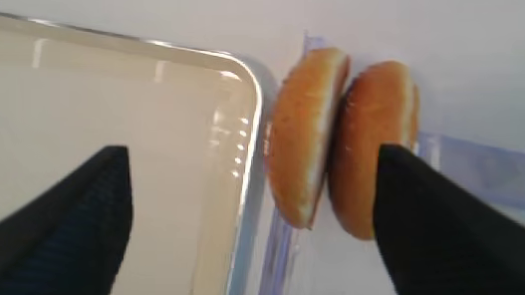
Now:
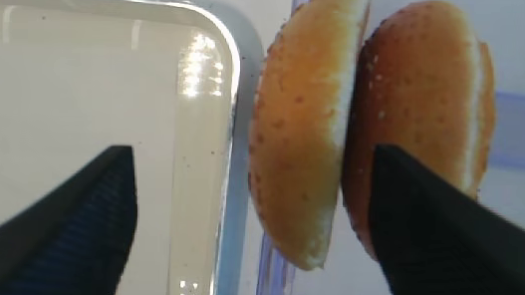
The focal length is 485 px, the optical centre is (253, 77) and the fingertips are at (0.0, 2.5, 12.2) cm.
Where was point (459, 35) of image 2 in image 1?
[400, 79]
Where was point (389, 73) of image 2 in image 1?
[357, 101]
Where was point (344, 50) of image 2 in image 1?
[327, 79]
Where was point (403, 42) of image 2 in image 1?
[367, 82]
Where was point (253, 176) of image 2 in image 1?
[268, 154]
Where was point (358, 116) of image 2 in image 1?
[339, 128]
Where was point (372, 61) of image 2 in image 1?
[348, 95]
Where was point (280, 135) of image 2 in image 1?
[286, 125]
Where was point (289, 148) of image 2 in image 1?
[291, 133]
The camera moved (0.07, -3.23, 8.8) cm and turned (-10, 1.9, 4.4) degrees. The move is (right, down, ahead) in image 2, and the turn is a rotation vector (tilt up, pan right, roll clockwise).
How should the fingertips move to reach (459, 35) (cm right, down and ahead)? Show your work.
In image 1: (400, 79)
Lens distortion: small
Without the rotation = (400, 79) rotated by (10, -1.9, -4.4) degrees = (381, -17)
Shift in x = 381 − 459 = -78 px
Pixels from centre = 381 − 253 = 128 px
Depth = (focal length × move right − pixels from centre × move ahead) ÷ shift = (485 × 0.07 − 128 × 8.8) ÷ (-78) = (33.95 − 1126.4) ÷ (-78) = -1092.45 ÷ (-78) = 14.0 cm
Right of the camera = (x − centre x) × depth ÷ focal length = (459 − 253) × 14.0 ÷ 485 = 5.9 cm
Down from the camera = (y − centre y) × depth ÷ focal length = (35 − 77) × 14.0 ÷ 485 = -1.2 cm
Offset = (right, down, depth) − fingertips = (5.9, -1.2, 14.0) − (0.0, 2.5, 12.2) = (5.9, -3.7, 1.8) cm
Between the fingers? no
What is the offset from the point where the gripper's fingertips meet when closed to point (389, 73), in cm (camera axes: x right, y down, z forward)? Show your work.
In image 1: (357, 101)
Lens distortion: small
Without the rotation = (357, 101) rotated by (10, -1.9, -4.4) degrees = (339, 9)
Shift in y = 9 − 73 = -64 px
Pixels from centre = 9 − 77 = -68 px
Depth = (focal length × move down − pixels from centre × move ahead) ÷ shift = (485 × (-3.23) − (-68) × 8.8) ÷ (-64) = (-1566.55 − (-598.4)) ÷ (-64) = -968.15 ÷ (-64) = 15.1 cm
Right of the camera = (x − centre x) × depth ÷ focal length = (389 − 253) × 15.1 ÷ 485 = 4.2 cm
Down from the camera = (y − centre y) × depth ÷ focal length = (73 − 77) × 15.1 ÷ 485 = -0.1 cm
Offset = (right, down, depth) − fingertips = (4.2, -0.1, 15.1) − (0.0, 2.5, 12.2) = (4.2, -2.6, 2.9) cm
Between the fingers? no
